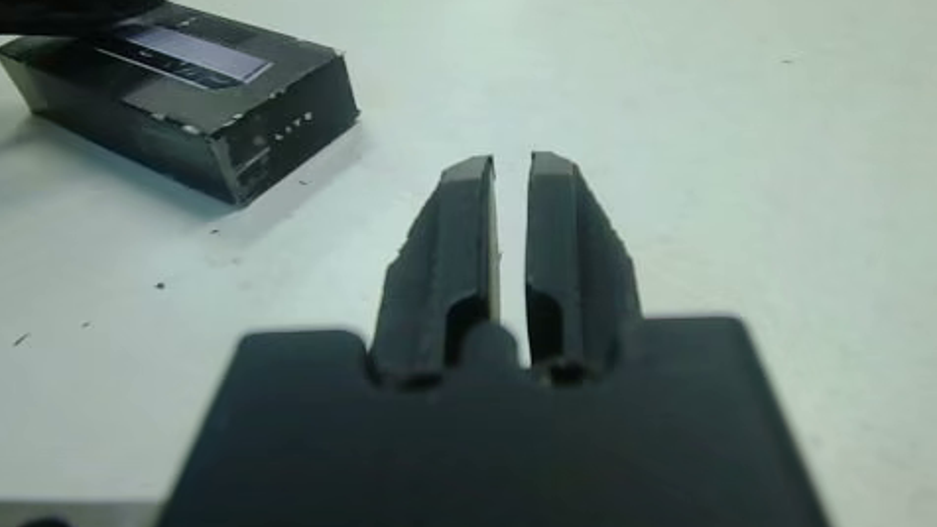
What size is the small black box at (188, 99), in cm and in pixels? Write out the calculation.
Actual size: about 12.3 cm
Endpoints: (2, 46), (332, 140)
Size in pixels = sqrt((332 - 2)^2 + (140 - 46)^2) = 343 px
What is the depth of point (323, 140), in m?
0.195
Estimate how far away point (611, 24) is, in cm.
26.3
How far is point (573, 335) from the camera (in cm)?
7.2
